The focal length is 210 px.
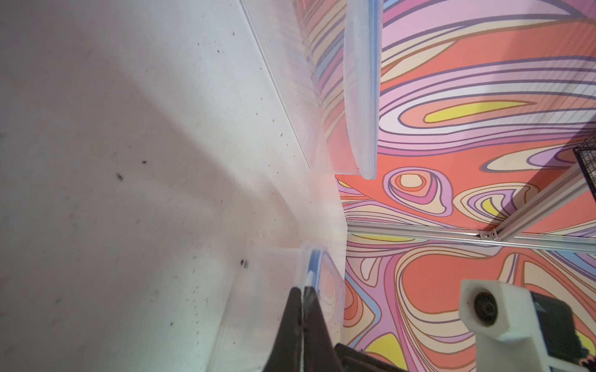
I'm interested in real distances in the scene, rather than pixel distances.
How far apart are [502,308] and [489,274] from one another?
0.657m

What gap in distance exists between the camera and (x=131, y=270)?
0.076 meters

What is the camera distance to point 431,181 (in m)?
0.509

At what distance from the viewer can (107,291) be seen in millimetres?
70

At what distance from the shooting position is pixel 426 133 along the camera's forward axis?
1.298ft

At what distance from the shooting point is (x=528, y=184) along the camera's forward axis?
0.460 m

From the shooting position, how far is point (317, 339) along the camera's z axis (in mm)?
65

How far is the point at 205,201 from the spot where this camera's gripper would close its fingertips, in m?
0.066

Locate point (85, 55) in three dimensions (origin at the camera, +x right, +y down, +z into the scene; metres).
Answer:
(-0.066, -0.037, 0.064)

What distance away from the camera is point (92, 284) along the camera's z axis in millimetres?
66

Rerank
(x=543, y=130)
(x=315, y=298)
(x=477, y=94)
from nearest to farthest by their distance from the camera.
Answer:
(x=315, y=298)
(x=477, y=94)
(x=543, y=130)

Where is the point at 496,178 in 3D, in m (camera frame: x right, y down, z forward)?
(0.437, -0.011, 0.460)

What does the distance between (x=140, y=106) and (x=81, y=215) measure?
4.0cm

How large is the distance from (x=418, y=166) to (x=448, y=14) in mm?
285

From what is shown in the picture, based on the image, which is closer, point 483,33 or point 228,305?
point 228,305

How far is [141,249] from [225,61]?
103mm

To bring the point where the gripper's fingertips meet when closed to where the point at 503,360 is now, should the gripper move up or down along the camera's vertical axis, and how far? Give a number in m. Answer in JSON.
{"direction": "down", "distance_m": 0.053}

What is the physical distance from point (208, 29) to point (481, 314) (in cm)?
24.1

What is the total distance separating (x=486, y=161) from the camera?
16.84 inches

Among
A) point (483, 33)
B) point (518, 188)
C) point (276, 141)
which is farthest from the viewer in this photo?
point (518, 188)

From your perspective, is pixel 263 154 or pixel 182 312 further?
pixel 263 154

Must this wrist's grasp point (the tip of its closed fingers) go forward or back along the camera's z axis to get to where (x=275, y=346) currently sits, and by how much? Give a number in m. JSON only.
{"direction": "back", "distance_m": 0.032}

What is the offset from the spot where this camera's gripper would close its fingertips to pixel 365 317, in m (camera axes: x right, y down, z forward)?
(0.202, 0.333, 0.537)

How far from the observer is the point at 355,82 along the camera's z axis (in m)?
0.151

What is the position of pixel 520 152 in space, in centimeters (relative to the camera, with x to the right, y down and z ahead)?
(42.1, -5.5, 39.5)

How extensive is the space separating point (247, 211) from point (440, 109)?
1.205ft

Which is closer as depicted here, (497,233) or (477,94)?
(477,94)
